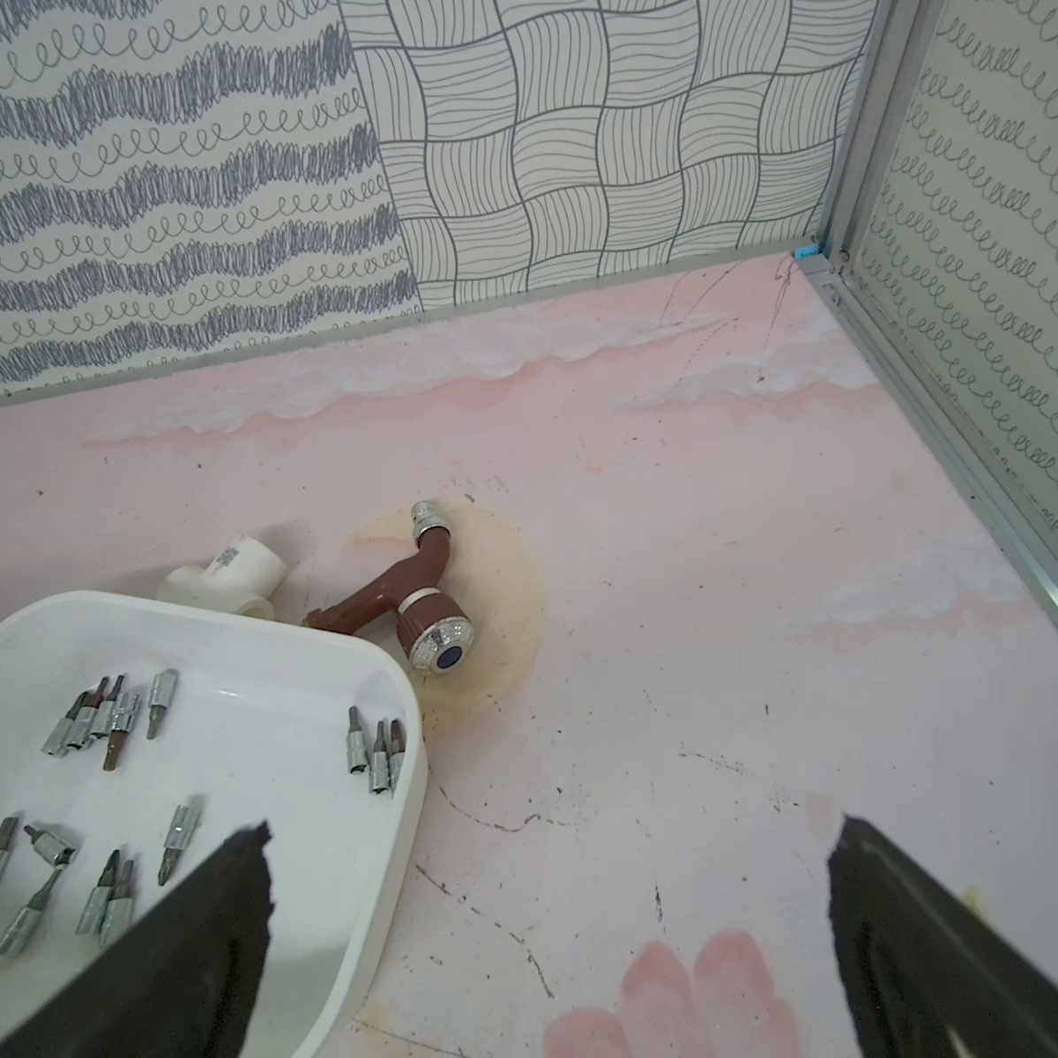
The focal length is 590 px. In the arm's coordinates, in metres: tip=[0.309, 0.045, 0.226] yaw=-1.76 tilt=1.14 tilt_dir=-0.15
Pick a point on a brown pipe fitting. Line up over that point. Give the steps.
Brown pipe fitting: at (436, 629)
Where the gripper would land: (588, 962)
Offset right in the picture ≈ -0.074 m
Offset up in the picture ≈ 0.132 m
Picture right, in the arm's axes = (cos(yaw), sin(yaw)) = (cos(-1.76), sin(-1.76)) = (-0.188, -0.982)
Picture up, in the arm's axes = (-sin(yaw), cos(yaw)) = (0.982, -0.188)
Move = offset right · picture right + offset up · picture up = -0.074 · (-0.188, -0.982) + 0.132 · (0.982, -0.188) = (0.144, 0.048) m
New position = tip + move = (0.309, 0.045) + (0.144, 0.048) = (0.453, 0.093) m
Distance to move = √(0.144² + 0.048²) = 0.152 m
Already lined up (within 0.02 m)? 0.152 ≥ 0.02, so no
